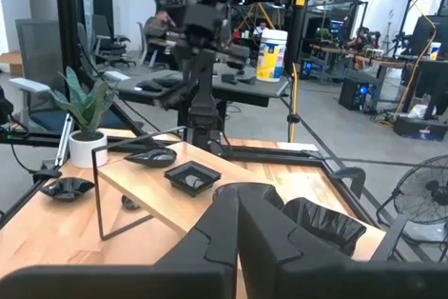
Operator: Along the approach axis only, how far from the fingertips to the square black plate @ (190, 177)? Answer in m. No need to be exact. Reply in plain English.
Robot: 0.32 m or so.
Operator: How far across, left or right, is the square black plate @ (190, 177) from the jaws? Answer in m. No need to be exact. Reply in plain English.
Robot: 0.04 m left, roughly.
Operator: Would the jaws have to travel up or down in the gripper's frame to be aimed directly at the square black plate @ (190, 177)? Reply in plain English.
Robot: Move down.
